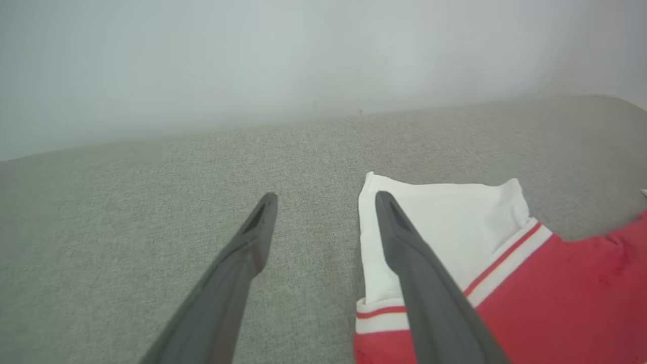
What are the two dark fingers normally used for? Gripping and picking things up
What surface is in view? A flat, grey, finely textured surface in front of a pale wall.
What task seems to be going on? Handling or folding fabric
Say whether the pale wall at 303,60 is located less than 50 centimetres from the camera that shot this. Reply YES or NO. YES
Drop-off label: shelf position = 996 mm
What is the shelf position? 996 mm
